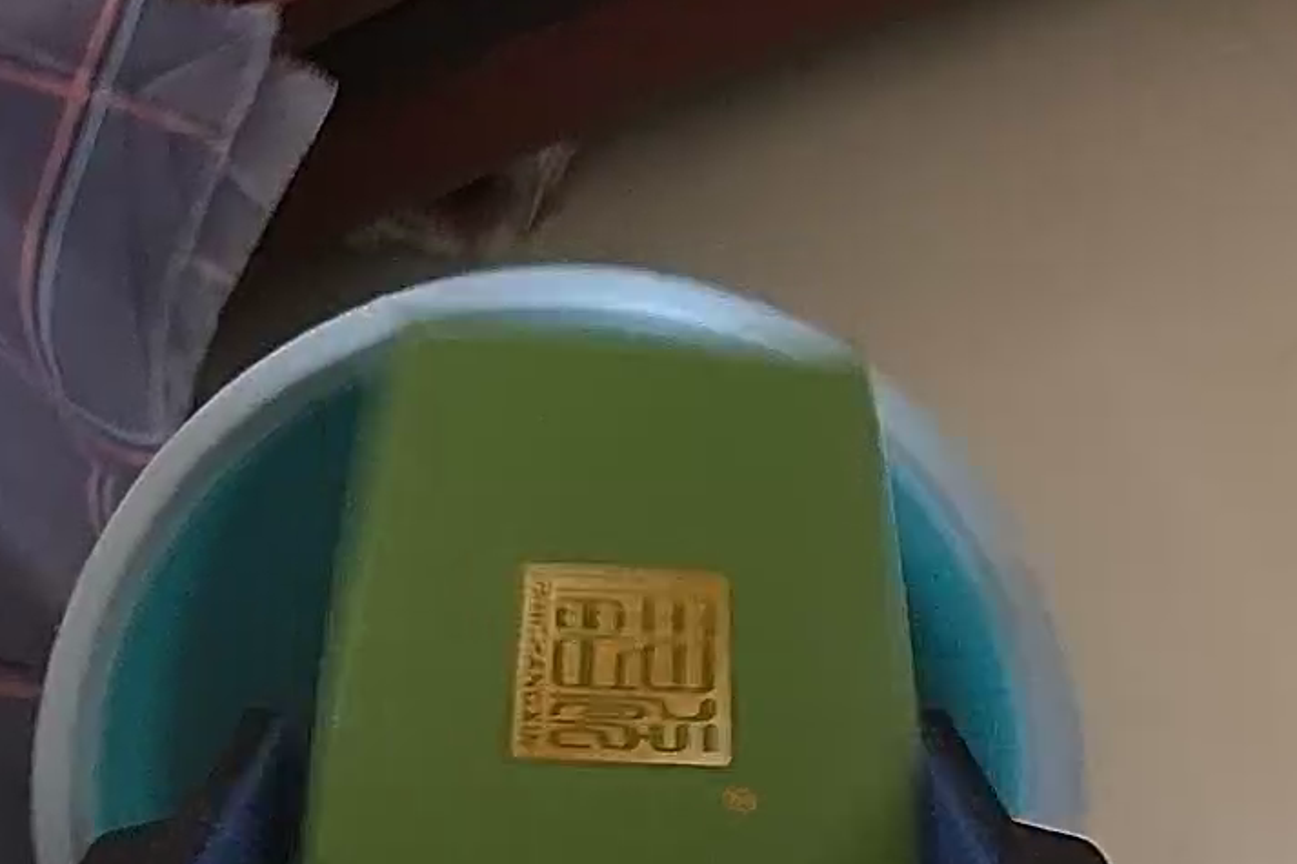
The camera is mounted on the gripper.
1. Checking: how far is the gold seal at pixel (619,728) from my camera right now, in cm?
11 centimetres
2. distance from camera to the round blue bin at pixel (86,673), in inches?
9 inches
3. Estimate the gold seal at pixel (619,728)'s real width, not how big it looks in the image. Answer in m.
0.02 metres
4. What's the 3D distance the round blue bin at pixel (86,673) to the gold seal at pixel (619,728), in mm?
180 millimetres
